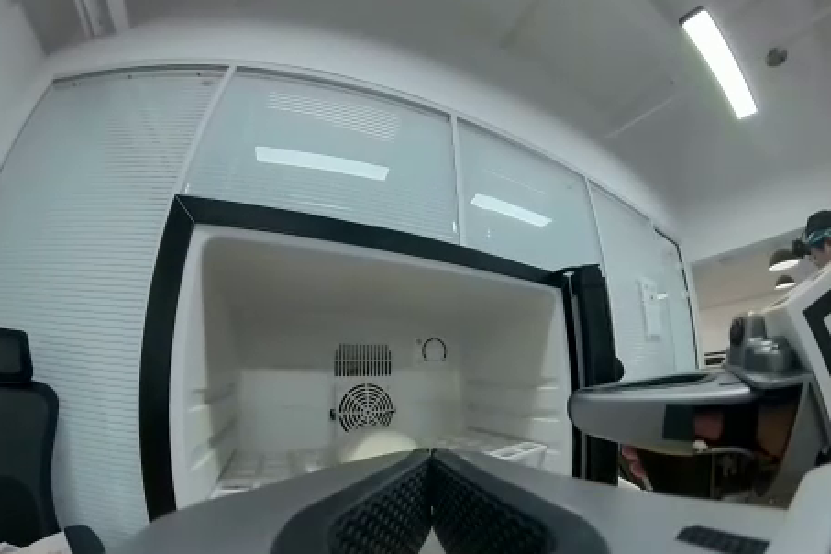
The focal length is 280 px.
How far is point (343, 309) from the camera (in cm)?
33.6
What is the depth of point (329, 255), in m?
0.20
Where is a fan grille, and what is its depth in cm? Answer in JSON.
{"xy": [364, 408], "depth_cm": 36.7}
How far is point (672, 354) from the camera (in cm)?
202.9
